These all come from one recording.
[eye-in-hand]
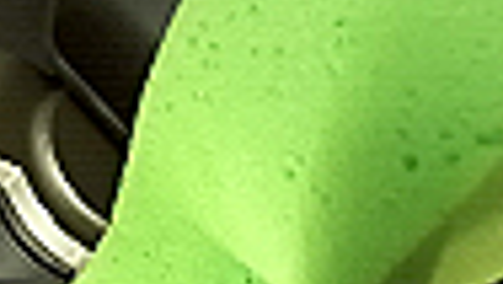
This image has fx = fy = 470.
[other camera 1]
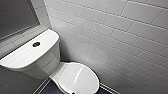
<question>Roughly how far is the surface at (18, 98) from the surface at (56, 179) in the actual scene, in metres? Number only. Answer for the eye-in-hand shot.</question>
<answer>0.054</answer>
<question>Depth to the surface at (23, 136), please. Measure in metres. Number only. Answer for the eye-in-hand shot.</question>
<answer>0.244</answer>
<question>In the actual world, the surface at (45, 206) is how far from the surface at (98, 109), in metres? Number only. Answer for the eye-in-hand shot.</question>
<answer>0.062</answer>
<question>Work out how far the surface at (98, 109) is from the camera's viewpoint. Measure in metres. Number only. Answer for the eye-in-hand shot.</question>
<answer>0.266</answer>
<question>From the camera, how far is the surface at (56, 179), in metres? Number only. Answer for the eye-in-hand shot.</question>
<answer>0.238</answer>
